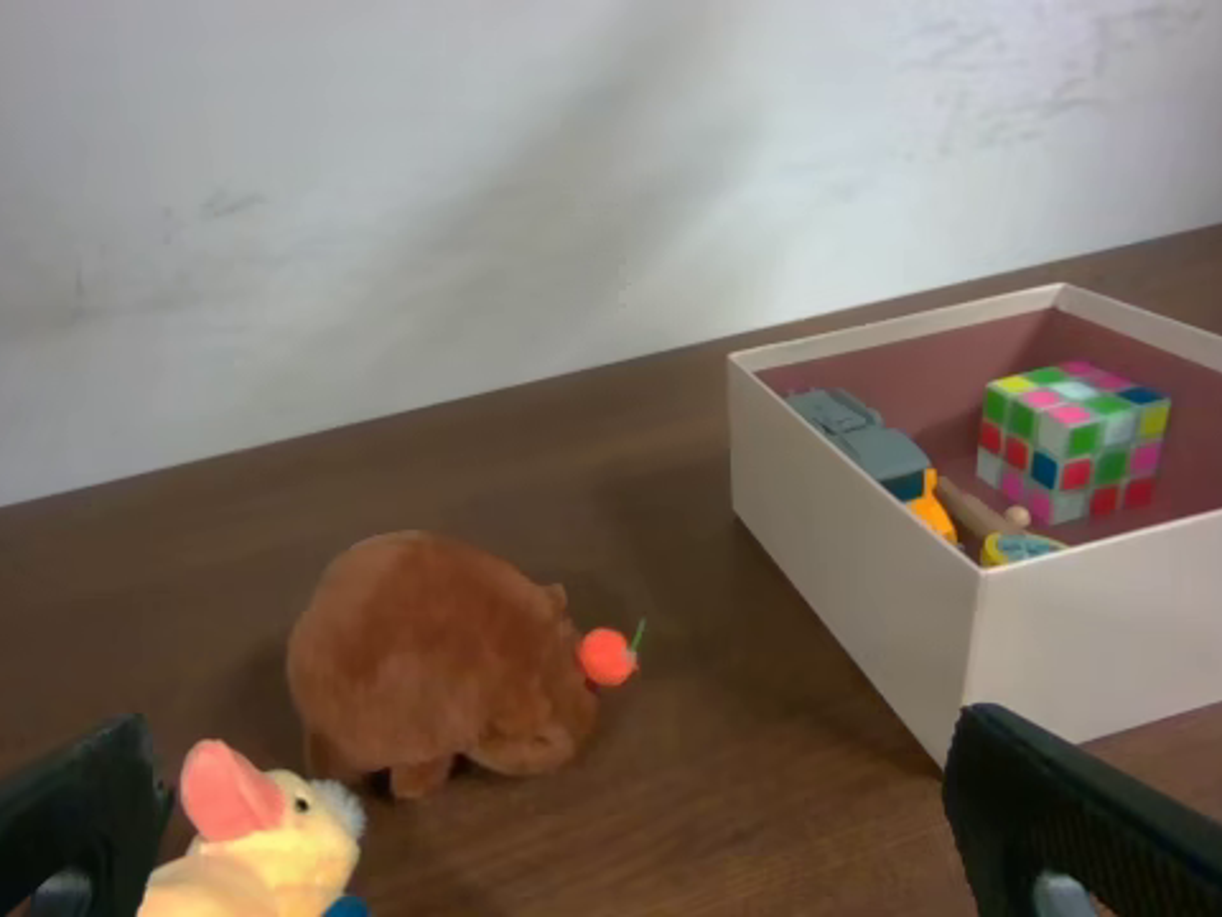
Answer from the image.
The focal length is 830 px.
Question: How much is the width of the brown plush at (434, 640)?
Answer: 10.4 centimetres

